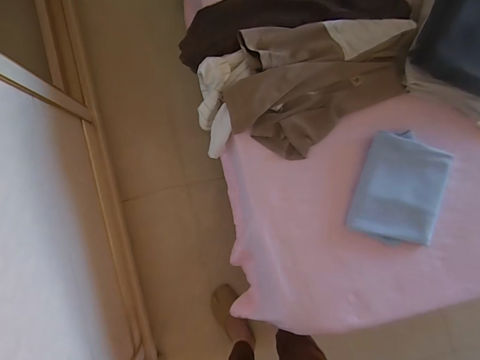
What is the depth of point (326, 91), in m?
0.54
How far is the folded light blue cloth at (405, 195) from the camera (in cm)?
56.8
